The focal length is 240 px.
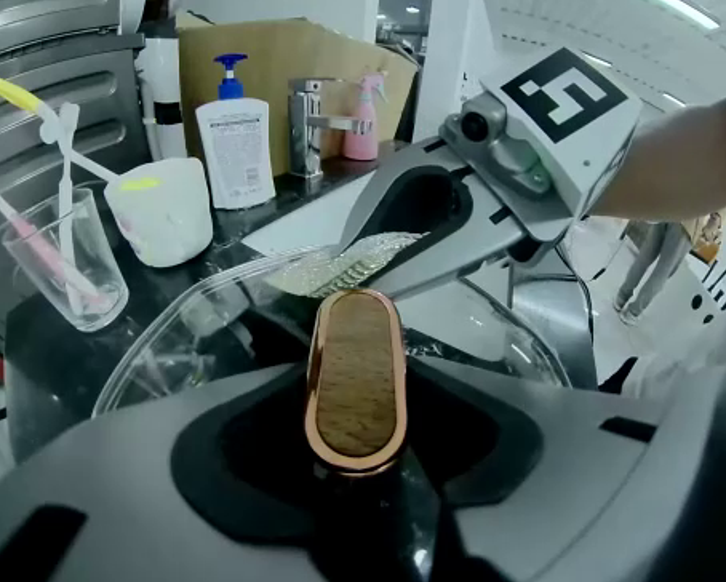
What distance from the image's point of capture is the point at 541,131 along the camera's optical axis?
0.296 ft

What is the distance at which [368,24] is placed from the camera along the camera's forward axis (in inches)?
23.40

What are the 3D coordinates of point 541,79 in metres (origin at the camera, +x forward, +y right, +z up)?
(0.084, 0.102, 0.110)

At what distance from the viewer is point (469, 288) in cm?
22.0

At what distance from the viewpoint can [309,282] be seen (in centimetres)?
13.9

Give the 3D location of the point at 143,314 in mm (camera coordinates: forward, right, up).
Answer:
(166, -189, -28)

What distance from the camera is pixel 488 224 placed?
0.124 metres

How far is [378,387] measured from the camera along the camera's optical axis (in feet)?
0.286

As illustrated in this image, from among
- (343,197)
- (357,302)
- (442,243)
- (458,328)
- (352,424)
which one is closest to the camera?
(352,424)

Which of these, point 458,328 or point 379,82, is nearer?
point 458,328

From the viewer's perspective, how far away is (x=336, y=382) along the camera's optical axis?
3.49 inches

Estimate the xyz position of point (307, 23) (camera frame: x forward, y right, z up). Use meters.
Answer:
(0.253, -0.089, 0.454)

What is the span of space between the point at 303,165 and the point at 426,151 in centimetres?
31.4

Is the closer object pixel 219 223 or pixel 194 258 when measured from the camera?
pixel 194 258

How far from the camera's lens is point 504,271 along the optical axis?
26.3 centimetres

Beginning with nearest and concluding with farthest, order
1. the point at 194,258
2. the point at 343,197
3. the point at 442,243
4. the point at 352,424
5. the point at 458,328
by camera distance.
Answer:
the point at 352,424
the point at 442,243
the point at 458,328
the point at 194,258
the point at 343,197

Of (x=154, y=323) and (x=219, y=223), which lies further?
(x=219, y=223)

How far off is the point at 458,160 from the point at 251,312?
189mm

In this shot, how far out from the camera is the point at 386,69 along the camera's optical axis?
18.17 inches

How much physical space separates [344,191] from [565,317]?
1.238 ft

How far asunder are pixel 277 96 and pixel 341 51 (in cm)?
15.9

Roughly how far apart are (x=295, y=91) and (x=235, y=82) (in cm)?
13.3

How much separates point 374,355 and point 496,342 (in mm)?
138
